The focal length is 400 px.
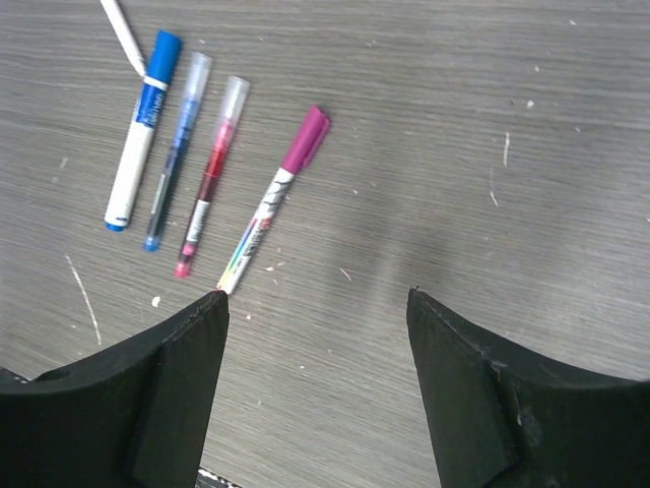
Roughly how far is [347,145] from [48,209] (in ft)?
0.858

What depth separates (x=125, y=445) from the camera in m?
0.074

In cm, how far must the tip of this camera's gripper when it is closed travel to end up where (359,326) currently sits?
10.7

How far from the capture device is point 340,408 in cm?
25.8

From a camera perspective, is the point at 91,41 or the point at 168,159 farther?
the point at 91,41

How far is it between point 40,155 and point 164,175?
0.448 ft

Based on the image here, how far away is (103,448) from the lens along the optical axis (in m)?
0.066

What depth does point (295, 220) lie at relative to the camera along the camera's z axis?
25.6cm

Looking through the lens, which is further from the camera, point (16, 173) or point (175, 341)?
point (16, 173)

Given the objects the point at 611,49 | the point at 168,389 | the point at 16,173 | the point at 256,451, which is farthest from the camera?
the point at 16,173

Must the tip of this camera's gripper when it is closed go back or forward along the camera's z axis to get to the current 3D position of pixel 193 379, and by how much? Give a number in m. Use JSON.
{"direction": "back", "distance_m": 0.039}

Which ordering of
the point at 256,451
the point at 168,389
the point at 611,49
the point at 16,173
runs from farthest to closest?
the point at 16,173, the point at 256,451, the point at 611,49, the point at 168,389

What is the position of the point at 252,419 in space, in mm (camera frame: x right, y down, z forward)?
(-48, 121, 282)

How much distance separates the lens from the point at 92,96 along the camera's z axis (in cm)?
30.2

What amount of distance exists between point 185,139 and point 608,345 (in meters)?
0.280

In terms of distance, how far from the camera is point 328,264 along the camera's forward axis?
251 millimetres

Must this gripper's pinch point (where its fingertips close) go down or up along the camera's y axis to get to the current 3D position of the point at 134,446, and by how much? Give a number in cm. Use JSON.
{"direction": "down", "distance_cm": 2.1}

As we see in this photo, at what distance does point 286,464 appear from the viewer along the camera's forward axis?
0.276 m

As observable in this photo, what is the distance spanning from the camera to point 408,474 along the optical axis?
247 millimetres

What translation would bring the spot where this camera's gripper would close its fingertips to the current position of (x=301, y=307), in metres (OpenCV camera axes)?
(-0.010, 0.020, 0.111)

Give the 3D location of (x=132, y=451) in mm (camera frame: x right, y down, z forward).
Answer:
(-36, 39, 76)

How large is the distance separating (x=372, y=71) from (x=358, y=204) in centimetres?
7.7

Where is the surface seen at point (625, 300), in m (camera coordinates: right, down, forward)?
(0.154, 0.026, 0.199)

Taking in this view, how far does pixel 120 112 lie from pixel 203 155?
0.081 meters

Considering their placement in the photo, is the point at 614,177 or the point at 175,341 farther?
the point at 614,177

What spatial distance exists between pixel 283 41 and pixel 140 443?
238 millimetres

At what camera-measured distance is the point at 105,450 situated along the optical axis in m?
0.067
